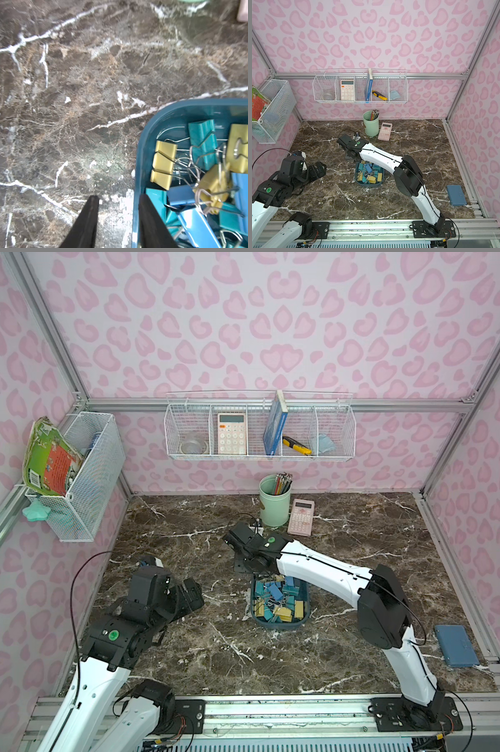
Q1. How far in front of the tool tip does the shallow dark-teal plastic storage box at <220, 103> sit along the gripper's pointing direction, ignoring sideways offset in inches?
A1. 2.0

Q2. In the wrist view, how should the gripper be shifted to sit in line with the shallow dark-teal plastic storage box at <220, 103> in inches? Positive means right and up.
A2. +3.5, +2.0

